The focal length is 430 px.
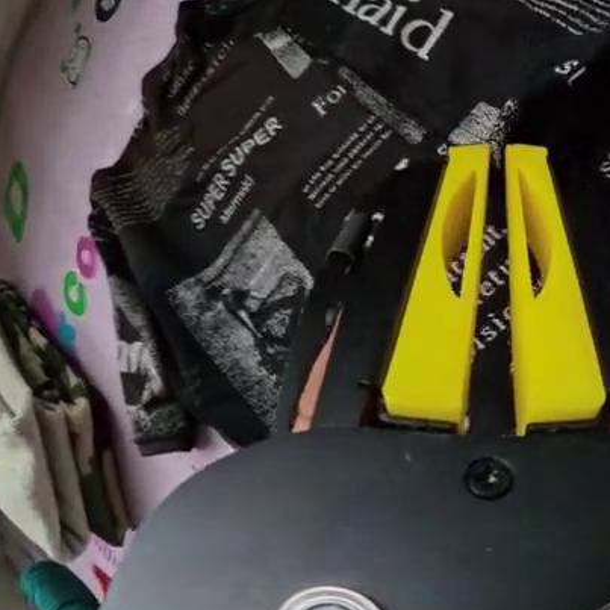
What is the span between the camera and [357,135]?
22.1 centimetres

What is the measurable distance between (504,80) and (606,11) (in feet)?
0.21

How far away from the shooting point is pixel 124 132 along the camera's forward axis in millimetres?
336

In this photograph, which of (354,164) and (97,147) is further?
(97,147)

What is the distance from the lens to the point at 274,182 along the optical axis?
25.5 centimetres

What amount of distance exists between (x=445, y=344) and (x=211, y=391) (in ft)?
0.83

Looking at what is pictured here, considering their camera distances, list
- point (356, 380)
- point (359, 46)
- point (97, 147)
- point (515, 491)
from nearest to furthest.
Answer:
point (515, 491) → point (356, 380) → point (359, 46) → point (97, 147)

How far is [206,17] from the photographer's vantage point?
0.26m

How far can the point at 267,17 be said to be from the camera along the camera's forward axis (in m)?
0.24

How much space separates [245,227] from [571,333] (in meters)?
0.23

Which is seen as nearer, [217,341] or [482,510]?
[482,510]

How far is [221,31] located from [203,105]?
5.3 cm

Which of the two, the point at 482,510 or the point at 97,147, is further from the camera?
the point at 97,147

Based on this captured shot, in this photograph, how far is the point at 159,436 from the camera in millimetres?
320

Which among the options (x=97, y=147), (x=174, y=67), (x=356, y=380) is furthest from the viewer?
(x=97, y=147)

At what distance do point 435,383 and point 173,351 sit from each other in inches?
10.56

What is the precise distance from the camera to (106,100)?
349 millimetres

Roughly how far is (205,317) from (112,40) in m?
0.26

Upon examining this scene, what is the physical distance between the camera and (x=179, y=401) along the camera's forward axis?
12.59 inches

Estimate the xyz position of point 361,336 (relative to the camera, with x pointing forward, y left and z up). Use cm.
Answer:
(8.0, -1.0, -0.6)

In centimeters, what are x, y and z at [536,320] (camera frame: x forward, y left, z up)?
(7.1, -4.1, -0.5)

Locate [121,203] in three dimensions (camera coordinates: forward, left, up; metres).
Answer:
(0.320, 0.142, 0.065)

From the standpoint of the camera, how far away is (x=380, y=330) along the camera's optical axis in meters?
0.08
